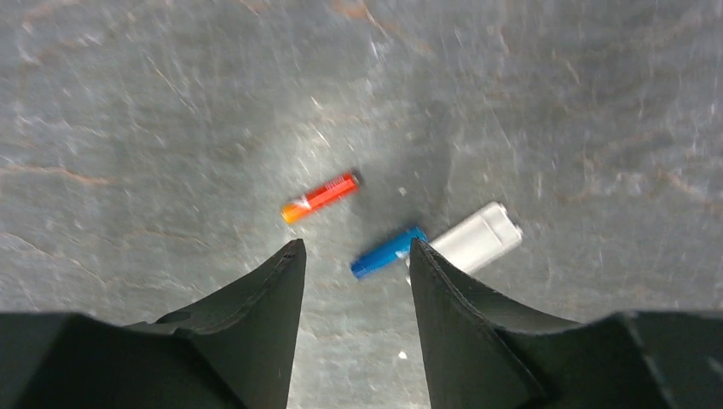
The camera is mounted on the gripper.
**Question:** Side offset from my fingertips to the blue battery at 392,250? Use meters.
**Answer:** 0.018 m to the right

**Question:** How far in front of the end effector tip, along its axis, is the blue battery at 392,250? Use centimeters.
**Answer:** ~1.9 cm

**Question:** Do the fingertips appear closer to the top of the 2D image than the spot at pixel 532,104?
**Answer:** no

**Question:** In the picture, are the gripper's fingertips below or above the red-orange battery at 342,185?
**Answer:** below

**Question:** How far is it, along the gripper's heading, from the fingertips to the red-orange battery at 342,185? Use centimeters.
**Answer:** ~4.2 cm

